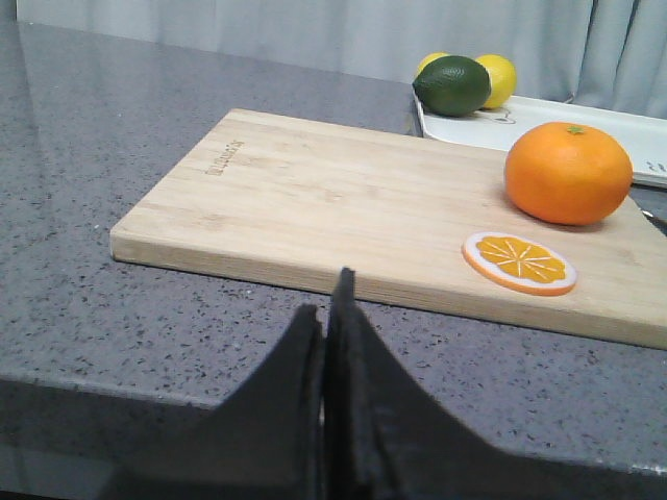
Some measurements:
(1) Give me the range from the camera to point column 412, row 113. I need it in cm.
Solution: 60.5 centimetres
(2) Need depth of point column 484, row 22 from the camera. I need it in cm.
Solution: 71.1 centimetres
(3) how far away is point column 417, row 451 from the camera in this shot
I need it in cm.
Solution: 6.5 centimetres
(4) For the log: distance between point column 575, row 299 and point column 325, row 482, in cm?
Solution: 19.5 centimetres
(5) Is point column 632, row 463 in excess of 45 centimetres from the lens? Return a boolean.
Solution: False
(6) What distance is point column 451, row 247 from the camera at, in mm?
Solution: 284 millimetres
